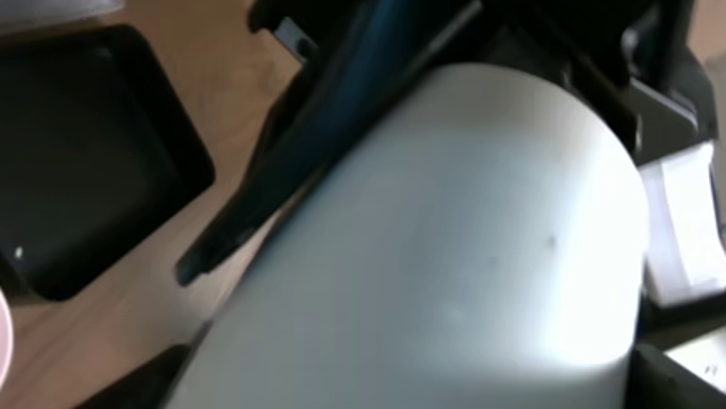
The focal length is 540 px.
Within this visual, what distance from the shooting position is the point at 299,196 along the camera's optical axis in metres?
0.092

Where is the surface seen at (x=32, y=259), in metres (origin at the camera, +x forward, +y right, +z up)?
(0.447, -0.260, -0.043)

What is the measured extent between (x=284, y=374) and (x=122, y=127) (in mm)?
586

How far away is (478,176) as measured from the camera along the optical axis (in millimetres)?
85

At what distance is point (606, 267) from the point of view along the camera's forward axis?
8.7cm

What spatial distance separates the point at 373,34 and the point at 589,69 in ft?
0.224

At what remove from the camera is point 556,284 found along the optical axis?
0.079m

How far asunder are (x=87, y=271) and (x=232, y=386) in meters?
0.463

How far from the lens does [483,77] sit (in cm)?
10.2

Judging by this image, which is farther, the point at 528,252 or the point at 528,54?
the point at 528,54

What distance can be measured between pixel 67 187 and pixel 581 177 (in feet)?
1.668

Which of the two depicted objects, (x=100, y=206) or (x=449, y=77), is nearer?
(x=449, y=77)

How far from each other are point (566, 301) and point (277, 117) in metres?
0.084

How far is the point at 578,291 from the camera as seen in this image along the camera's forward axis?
8.0 cm

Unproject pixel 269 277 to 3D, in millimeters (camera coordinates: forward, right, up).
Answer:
(80, -13, -11)

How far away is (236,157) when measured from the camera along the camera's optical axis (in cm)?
76.0

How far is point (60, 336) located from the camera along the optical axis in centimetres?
44.1

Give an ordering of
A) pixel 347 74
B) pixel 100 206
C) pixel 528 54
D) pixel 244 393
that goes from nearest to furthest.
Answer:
pixel 244 393 < pixel 347 74 < pixel 528 54 < pixel 100 206

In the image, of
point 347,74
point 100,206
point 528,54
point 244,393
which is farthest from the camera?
point 100,206

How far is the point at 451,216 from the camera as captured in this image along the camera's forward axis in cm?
8.0

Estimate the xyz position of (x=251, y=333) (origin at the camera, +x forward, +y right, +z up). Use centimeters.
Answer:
(7.5, -1.5, -1.7)

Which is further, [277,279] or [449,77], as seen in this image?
[449,77]
